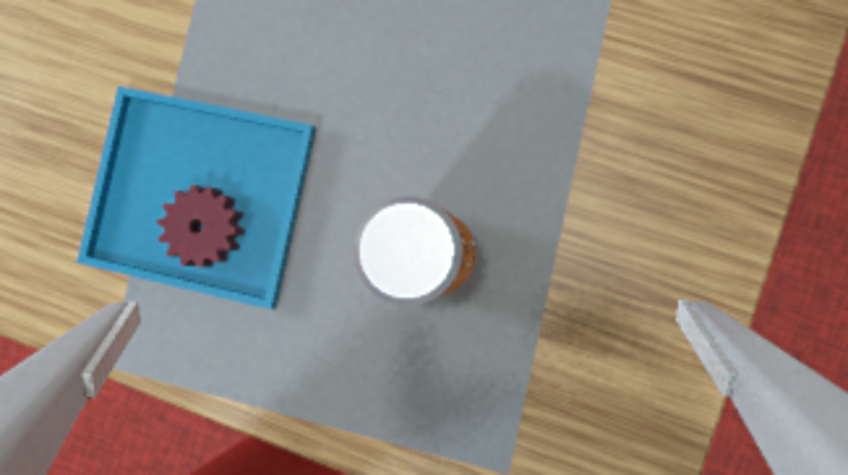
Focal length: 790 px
Prompt: Tell me how much farther the gripper must advance to line up with the gear seen at (191, 233). Tell me briefly.
Response: 0.334 m along the approach axis.

Prompt: How deep is the tray seen at (183, 157) relative to the fingertips, in the gripper's pointing direction? Tell me briefly.
Response: 0.376 m or so.

Prompt: How far is it, along the gripper's heading, from the fingertips to the can seen at (413, 251)? Tell me briefly.
Response: That'd be 0.208 m.

Prompt: Check which is nearer my gripper tips — the spot at (293, 225) or the spot at (178, 58). Tell me briefly.
Response: Go with the spot at (293, 225).

